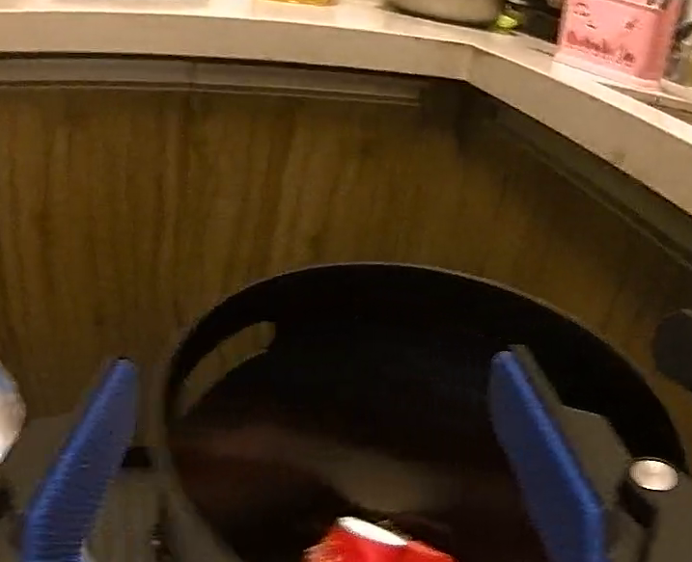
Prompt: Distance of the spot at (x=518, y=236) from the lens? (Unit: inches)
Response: 25.4

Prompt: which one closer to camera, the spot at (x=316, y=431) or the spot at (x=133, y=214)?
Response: spot at (x=316, y=431)

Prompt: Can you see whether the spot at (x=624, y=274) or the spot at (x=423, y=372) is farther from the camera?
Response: spot at (x=624, y=274)

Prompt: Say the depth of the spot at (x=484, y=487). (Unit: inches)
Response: 14.2

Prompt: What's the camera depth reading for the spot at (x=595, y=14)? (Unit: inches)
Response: 26.2

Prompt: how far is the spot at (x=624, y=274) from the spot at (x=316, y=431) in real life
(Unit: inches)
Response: 12.1

